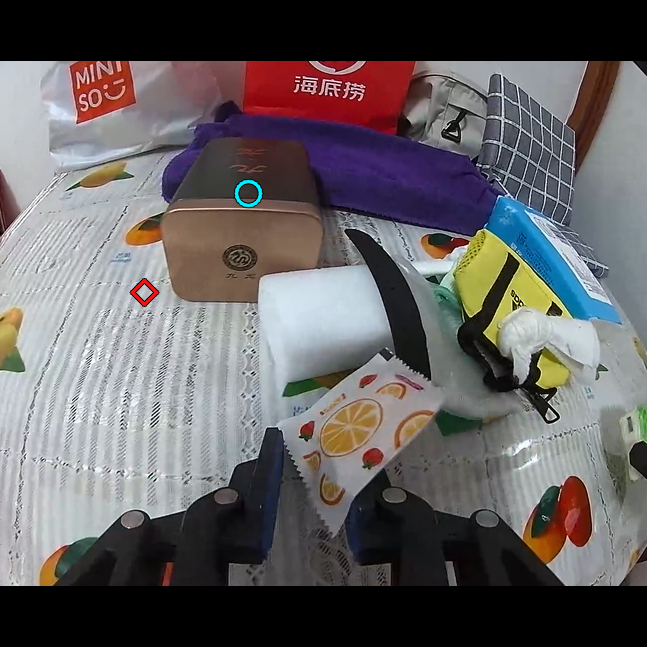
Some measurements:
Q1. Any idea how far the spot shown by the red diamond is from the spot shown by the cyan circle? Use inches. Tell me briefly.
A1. Roughly 3.6 inches.

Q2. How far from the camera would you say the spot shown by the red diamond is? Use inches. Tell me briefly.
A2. Roughly 6.7 inches.

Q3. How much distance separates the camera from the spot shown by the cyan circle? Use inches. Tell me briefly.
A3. Roughly 5.5 inches.

